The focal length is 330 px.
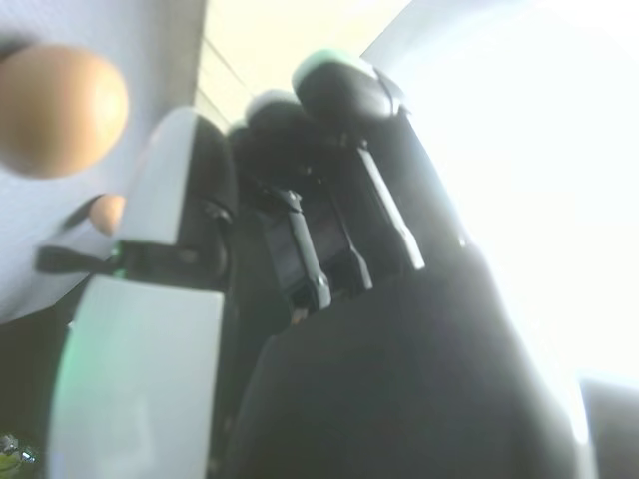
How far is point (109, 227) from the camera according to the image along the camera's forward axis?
325mm
